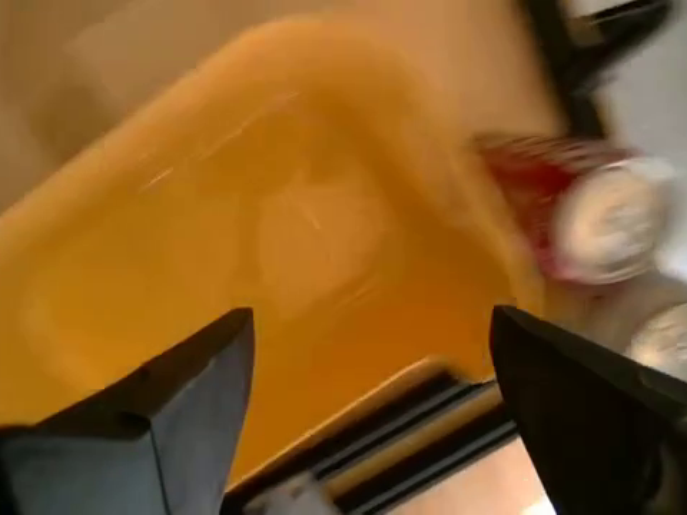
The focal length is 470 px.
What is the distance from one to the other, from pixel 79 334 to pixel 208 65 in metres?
0.223

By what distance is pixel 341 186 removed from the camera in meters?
0.302

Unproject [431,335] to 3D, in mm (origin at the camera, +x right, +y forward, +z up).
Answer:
(52, 278, -47)

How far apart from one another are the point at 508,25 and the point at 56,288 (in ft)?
1.095

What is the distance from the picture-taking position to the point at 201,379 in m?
0.072

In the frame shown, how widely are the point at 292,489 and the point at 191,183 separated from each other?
235mm

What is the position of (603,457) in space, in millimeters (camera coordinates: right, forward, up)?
(39, 70, -30)

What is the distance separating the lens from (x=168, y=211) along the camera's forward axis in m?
0.289

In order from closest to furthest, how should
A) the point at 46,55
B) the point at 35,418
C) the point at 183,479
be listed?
the point at 183,479 < the point at 46,55 < the point at 35,418

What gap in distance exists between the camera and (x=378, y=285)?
320 mm

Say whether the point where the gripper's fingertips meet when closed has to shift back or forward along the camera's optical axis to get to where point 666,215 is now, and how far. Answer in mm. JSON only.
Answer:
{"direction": "forward", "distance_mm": 109}

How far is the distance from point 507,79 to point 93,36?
0.833ft

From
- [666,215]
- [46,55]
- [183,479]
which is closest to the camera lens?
[183,479]

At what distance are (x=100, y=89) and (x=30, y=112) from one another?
43 mm

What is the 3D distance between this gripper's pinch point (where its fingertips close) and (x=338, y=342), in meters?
0.214

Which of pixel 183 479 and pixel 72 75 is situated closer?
pixel 183 479

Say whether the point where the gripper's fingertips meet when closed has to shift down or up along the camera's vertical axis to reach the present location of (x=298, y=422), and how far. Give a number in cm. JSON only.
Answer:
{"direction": "down", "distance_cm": 8.2}

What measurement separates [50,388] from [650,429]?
1.145ft

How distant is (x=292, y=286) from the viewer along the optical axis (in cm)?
31.5

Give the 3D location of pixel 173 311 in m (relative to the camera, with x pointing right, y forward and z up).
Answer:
(-0.114, 0.307, -0.036)

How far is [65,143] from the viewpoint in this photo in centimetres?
27.3

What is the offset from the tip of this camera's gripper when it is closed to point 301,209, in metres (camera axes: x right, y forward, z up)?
(-0.036, 0.193, 0.050)

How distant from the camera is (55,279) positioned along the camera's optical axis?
0.946 feet

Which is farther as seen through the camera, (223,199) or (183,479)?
(223,199)

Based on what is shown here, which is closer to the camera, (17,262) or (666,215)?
(666,215)

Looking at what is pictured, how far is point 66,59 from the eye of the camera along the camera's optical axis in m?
0.260

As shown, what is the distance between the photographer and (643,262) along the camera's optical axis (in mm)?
222
